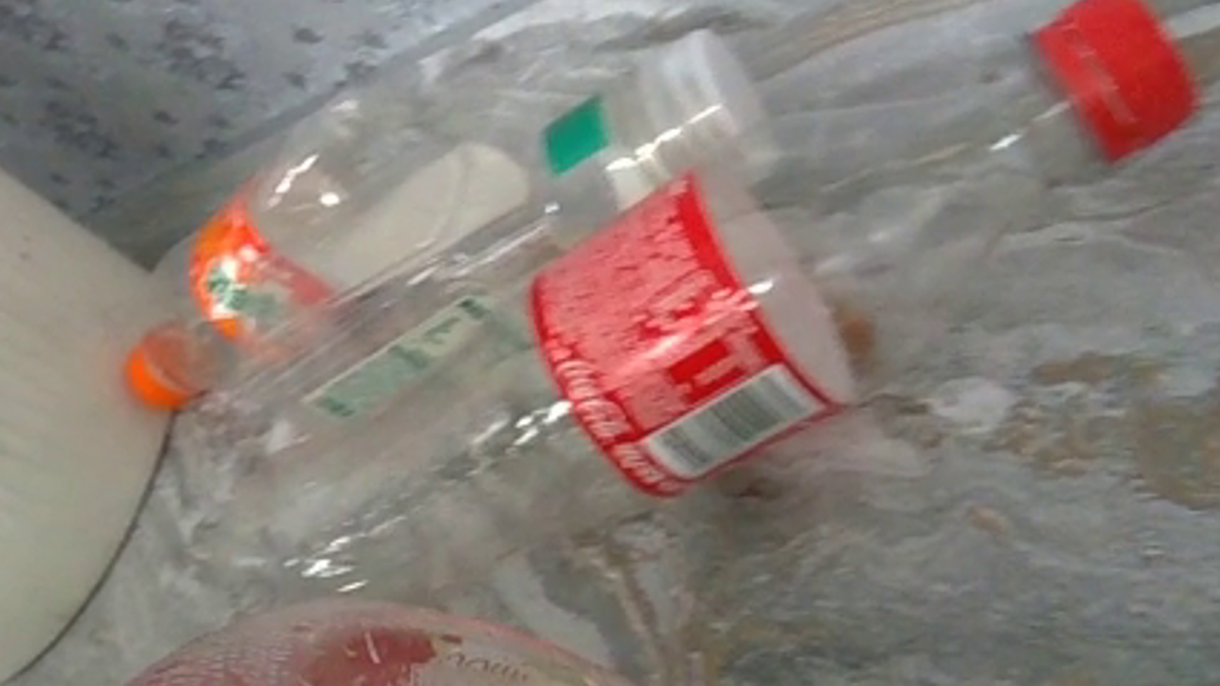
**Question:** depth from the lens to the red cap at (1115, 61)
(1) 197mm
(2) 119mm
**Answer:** 1

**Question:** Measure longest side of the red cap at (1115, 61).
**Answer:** 29mm

